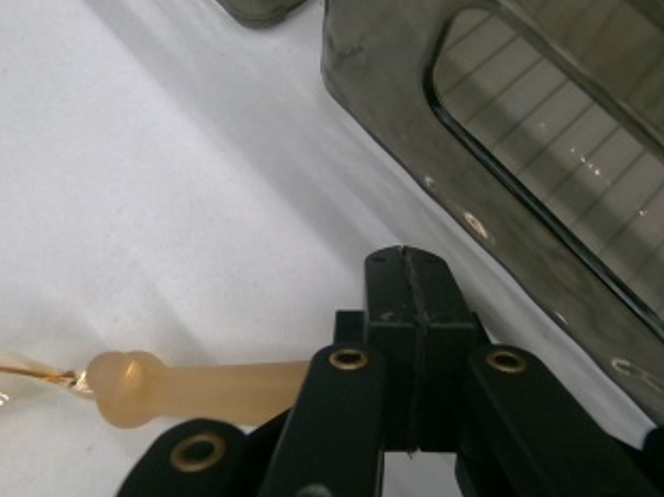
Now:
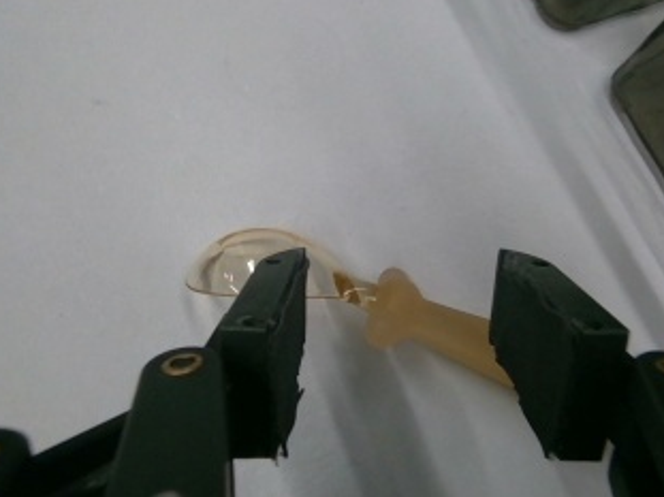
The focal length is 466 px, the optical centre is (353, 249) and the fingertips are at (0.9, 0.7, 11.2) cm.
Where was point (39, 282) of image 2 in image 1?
out of view
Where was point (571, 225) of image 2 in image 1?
[324, 264]
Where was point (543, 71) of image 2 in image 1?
[252, 85]
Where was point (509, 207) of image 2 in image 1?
[247, 270]
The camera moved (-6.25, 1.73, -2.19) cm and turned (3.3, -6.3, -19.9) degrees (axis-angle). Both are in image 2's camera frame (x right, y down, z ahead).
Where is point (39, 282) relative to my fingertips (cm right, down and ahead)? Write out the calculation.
In image 1: out of view, so can't triangulate
Estimated depth ~ 12.4 cm
Right of the camera = (x - centre x) * depth / focal length = (39 - 353) * 12.4 / 466 = -8.4 cm
Down from the camera = (y - centre y) * depth / focal length = (282 - 249) * 12.4 / 466 = 0.9 cm
Offset = (right, down, depth) - fingertips = (-8.4, 0.9, 12.4) - (0.9, 0.7, 11.2) = (-9.3, 0.2, 1.2) cm
Between the fingers? no
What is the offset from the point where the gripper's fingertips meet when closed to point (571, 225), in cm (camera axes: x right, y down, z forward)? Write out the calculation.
In image 1: (324, 264)
Lens distortion: small
With the camera's turn undone = (324, 264) rotated by (-3.3, 6.3, 19.9) degrees = (366, 288)
Disparity in x = 366 - 571 = -205 px
Pixels from centre = 366 - 353 = 13 px
Depth = (focal length * move right - pixels from centre * move ahead) / disparity = (466 * (-6.25) - 13 * (-2.19)) / (-205) = (-2912.5 - (-28.47)) / (-205) = -2884.03 / (-205) = 14.1 cm
Right of the camera = (x - centre x) * depth / focal length = (571 - 353) * 14.1 / 466 = 6.6 cm
Down from the camera = (y - centre y) * depth / focal length = (225 - 249) * 14.1 / 466 = -0.7 cm
Offset = (right, down, depth) - fingertips = (6.6, -0.7, 14.1) - (0.9, 0.7, 11.2) = (5.7, -1.4, 2.9) cm
Between the fingers? no
